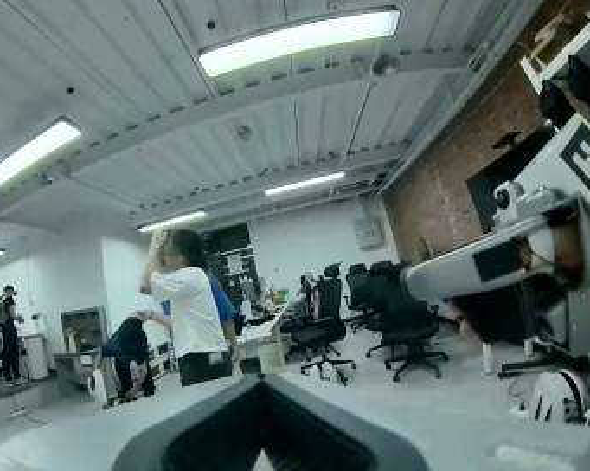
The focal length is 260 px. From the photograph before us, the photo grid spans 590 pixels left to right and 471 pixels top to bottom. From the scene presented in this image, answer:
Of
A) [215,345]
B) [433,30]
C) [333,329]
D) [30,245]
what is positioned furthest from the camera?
[30,245]

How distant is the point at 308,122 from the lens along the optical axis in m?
2.859

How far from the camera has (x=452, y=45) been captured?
198.4 cm

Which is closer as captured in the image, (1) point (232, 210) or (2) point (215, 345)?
(2) point (215, 345)

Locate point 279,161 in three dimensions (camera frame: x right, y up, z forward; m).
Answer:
(-0.208, 1.056, 3.670)

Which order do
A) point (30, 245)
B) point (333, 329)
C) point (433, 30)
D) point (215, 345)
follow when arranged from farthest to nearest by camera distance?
point (30, 245), point (333, 329), point (433, 30), point (215, 345)

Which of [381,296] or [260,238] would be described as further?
[260,238]

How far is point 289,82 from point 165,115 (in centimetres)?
114.2

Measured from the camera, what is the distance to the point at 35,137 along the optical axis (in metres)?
1.193

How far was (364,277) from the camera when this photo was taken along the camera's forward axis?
452.4 cm

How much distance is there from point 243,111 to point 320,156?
194.1cm

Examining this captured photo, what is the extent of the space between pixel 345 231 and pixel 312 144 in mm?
1717

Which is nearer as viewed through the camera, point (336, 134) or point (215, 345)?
point (215, 345)

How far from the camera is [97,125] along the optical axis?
1834mm

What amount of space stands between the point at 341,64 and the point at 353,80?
196mm

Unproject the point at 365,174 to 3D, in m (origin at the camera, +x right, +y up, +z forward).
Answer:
(1.196, 1.022, 4.327)

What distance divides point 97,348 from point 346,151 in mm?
4445

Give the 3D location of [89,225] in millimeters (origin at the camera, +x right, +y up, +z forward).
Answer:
(-3149, 162, 3266)

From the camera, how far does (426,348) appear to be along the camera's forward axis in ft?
9.208

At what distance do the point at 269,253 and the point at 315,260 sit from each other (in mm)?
800

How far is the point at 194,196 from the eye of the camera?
12.853 feet

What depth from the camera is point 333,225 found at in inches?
179.02

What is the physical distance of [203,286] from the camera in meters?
1.264
